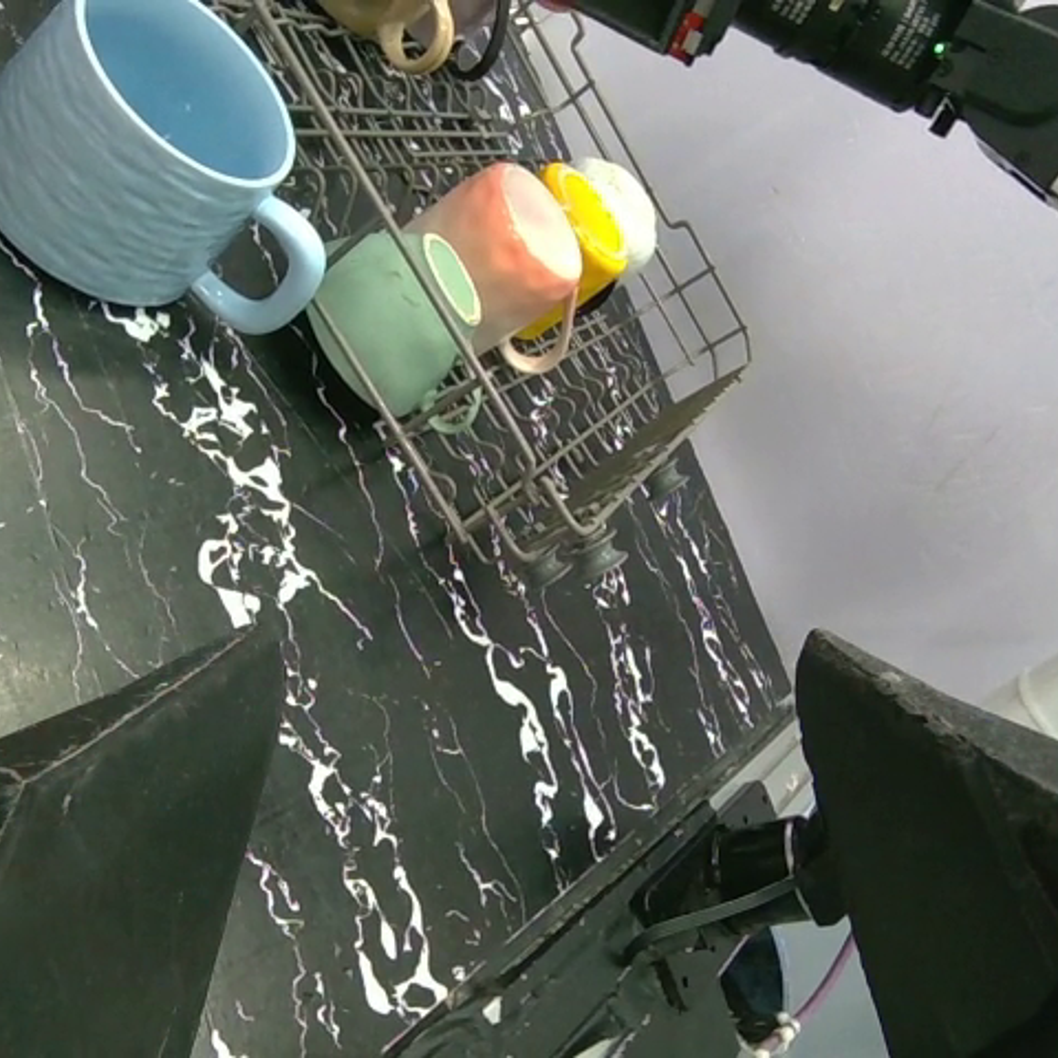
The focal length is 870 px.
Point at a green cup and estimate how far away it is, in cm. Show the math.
Location: (382, 309)
Endpoints: (352, 386), (436, 236)
Size in the image = sqrt((436 - 352)^2 + (386 - 236)^2) = 172 px
Actual size ≈ 8.6 cm
Depth = focal length * actual size / size in the image = 870 * 8.6 / 172 = 43.5 cm
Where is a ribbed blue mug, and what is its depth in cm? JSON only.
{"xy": [128, 142], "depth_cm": 29.9}
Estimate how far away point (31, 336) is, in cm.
32.9
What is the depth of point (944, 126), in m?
0.420
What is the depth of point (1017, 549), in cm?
69.8
